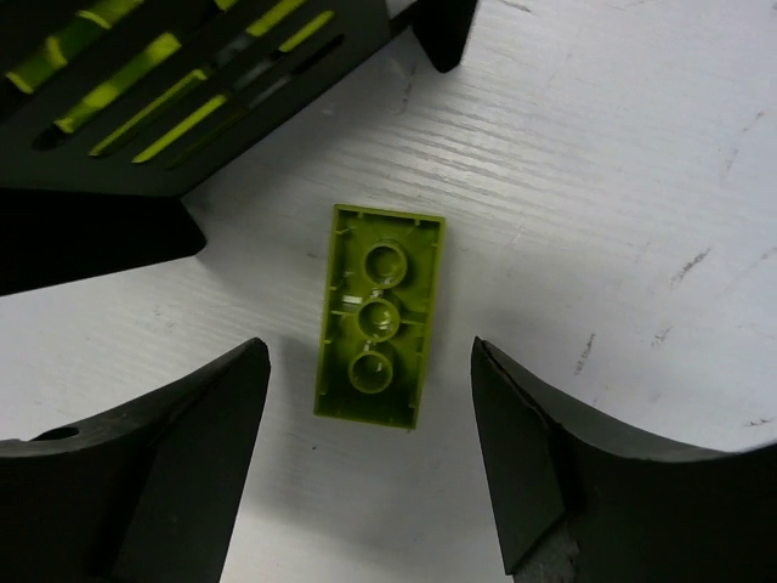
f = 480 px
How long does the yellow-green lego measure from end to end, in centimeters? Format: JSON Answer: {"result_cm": 6.9}
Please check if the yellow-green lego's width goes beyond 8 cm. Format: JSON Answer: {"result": false}
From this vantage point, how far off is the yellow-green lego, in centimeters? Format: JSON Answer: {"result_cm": 15.3}
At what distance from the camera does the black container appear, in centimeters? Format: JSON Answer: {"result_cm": 8.1}
